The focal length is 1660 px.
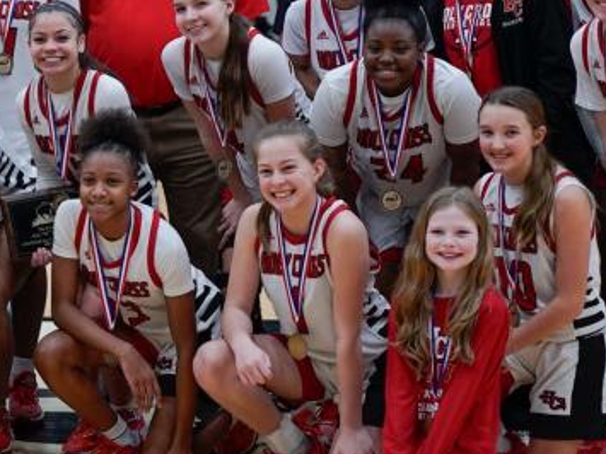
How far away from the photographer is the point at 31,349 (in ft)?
15.6

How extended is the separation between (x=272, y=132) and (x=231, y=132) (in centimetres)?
45

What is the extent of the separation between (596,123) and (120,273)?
1241 millimetres

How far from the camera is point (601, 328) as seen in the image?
4.08 m

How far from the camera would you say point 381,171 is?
4334 millimetres

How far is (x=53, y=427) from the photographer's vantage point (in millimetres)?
4758

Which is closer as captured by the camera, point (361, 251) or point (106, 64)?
point (361, 251)

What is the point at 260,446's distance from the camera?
15.3ft

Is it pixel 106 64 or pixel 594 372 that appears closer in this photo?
pixel 594 372

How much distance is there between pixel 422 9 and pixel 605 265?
0.82m

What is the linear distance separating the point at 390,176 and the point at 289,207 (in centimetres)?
43

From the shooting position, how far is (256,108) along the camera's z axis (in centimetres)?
440

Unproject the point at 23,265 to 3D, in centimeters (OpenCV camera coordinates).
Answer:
(-77, 11, 453)

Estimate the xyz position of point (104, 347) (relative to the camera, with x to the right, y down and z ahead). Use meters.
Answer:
(-0.50, 0.30, 4.17)

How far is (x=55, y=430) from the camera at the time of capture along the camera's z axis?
186 inches

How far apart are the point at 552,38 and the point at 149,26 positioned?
1.19 m

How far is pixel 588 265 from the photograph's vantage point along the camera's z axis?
157 inches

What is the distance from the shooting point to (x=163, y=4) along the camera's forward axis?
15.8ft

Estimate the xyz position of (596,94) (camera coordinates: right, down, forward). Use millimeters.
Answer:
(716, -326, 4156)

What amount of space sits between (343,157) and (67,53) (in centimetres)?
77
